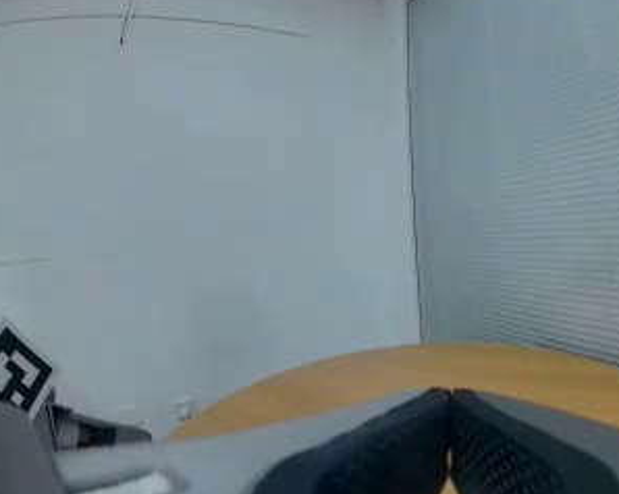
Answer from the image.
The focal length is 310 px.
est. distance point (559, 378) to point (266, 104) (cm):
165.3
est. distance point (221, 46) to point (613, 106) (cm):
172.1
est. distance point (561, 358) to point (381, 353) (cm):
52.4
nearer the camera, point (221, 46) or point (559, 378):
point (559, 378)
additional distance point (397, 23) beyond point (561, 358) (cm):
91.7
